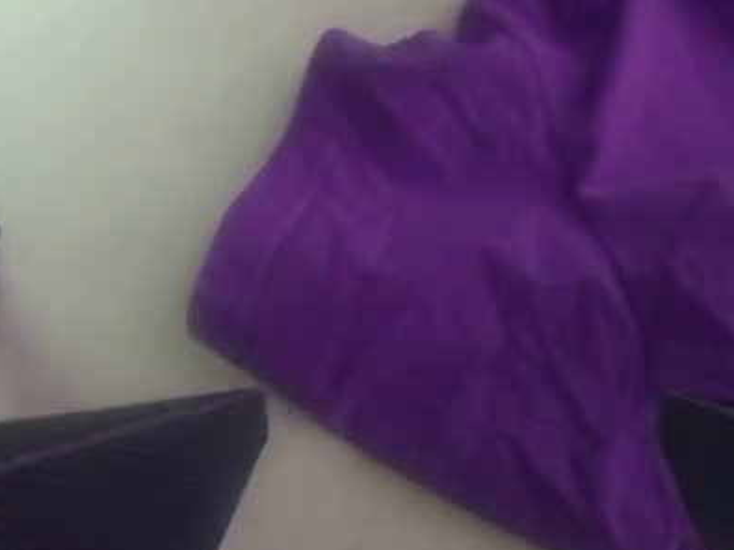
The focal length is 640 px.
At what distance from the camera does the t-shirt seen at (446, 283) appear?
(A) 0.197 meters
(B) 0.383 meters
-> A
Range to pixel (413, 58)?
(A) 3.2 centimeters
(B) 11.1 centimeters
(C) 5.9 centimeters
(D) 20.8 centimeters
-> D
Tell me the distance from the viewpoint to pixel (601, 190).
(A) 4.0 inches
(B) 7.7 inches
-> B
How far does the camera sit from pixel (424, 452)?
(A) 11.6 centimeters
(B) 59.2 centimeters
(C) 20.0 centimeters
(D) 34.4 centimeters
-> C
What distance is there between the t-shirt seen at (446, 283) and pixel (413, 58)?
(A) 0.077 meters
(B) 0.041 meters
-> A
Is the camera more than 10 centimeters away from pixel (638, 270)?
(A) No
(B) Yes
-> B
